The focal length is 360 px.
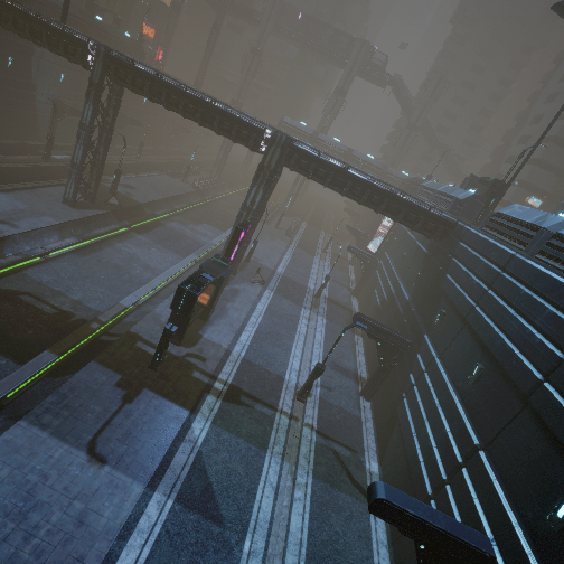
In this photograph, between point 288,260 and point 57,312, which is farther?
point 288,260

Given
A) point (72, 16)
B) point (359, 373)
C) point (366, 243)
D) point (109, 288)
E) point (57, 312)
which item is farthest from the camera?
point (366, 243)

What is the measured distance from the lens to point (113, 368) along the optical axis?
16015mm

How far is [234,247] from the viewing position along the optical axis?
2273 centimetres

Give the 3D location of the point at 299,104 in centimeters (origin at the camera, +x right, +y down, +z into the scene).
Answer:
(370, -3963, 7954)

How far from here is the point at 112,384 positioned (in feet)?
50.1

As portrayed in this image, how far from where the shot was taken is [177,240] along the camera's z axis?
114ft

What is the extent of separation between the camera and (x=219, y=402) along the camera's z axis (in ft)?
56.7

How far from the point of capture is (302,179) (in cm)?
5836

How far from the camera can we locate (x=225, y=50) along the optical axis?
77.7 metres

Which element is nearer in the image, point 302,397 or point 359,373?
point 302,397

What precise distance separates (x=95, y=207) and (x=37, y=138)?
16513 mm

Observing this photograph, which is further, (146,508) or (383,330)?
(383,330)

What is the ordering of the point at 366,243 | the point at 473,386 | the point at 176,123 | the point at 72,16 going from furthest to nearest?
the point at 176,123
the point at 366,243
the point at 72,16
the point at 473,386

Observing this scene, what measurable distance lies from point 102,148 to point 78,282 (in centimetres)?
1293

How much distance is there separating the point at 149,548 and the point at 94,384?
6.77m

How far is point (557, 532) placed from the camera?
367 inches

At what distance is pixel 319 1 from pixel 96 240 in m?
70.7

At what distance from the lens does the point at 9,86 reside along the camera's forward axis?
31.9m

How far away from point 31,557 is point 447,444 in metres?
14.0

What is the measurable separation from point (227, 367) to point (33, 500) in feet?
34.5

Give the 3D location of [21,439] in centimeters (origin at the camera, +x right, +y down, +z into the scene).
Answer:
(-876, 528, 1169)

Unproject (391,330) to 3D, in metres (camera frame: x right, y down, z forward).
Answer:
(6.39, 2.86, 21.57)
